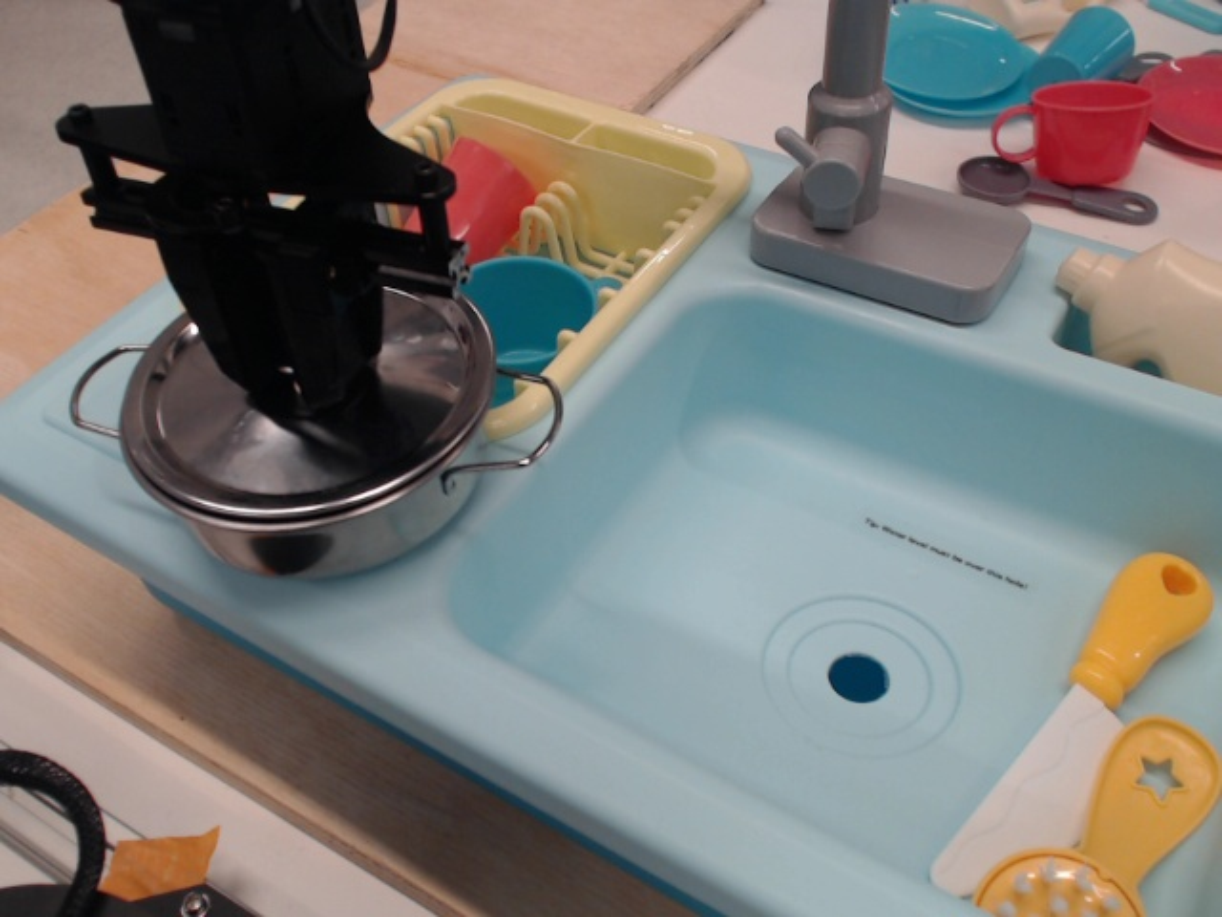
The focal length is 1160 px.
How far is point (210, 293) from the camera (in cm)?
27.7
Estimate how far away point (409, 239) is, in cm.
26.5
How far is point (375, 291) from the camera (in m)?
0.29
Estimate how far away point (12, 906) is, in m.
0.27
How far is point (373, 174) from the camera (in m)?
0.25
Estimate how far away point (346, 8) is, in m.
0.26
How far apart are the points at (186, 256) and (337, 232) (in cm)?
3.9
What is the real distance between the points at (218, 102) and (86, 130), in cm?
4.8
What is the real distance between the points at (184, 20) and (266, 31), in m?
0.02
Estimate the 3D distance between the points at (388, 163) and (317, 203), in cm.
2.1
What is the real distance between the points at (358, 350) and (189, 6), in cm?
9.7
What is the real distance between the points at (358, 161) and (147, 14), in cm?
5.0
